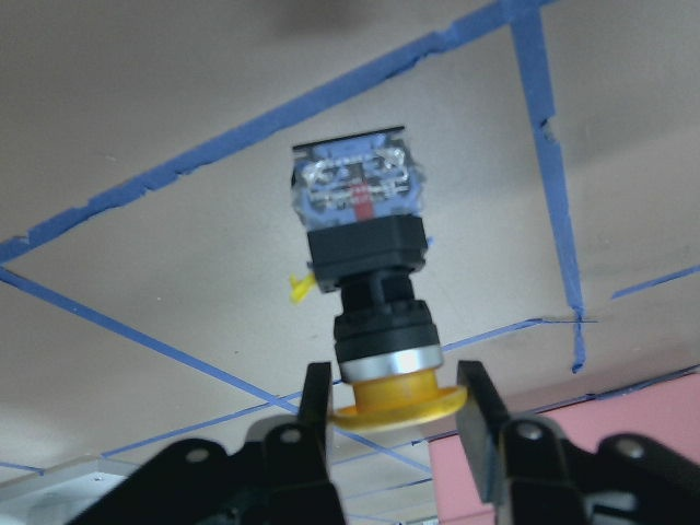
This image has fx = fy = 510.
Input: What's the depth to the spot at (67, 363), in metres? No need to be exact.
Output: Approximately 0.31 m.
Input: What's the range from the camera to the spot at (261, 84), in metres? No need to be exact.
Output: It's 0.17 m away.
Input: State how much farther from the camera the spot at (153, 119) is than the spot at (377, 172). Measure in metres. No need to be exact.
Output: By about 0.04 m.
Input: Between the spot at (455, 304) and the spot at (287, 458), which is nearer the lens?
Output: The spot at (287, 458), by the look of it.
